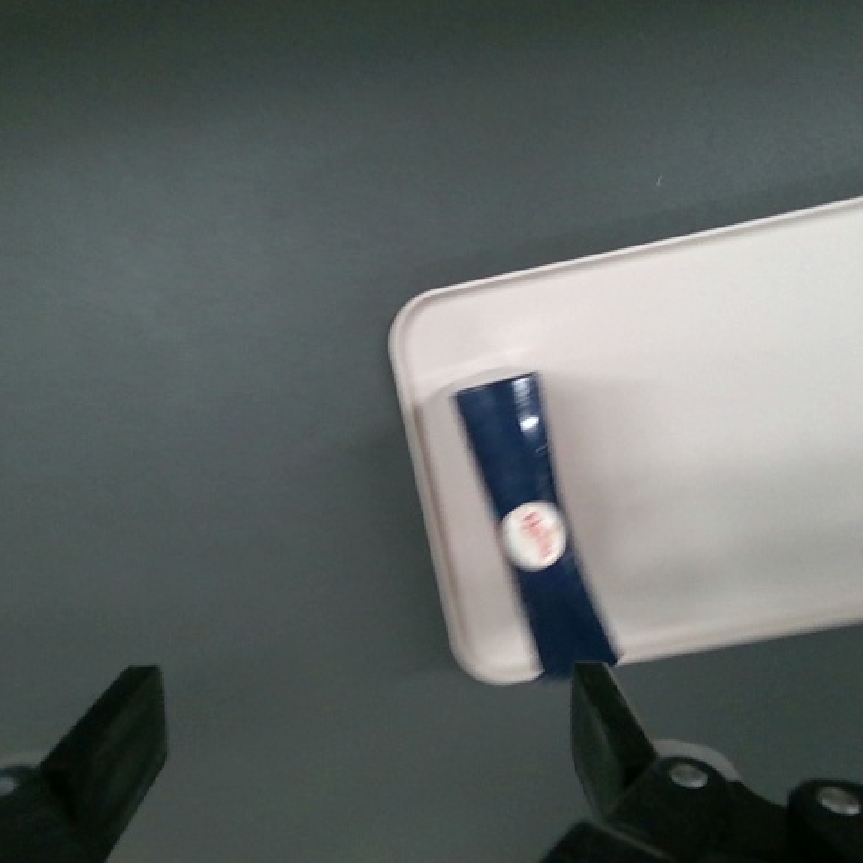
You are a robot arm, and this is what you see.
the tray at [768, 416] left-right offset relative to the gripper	Right: 23 centimetres.
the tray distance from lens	43 centimetres.
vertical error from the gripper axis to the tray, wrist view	Up: 2 centimetres.
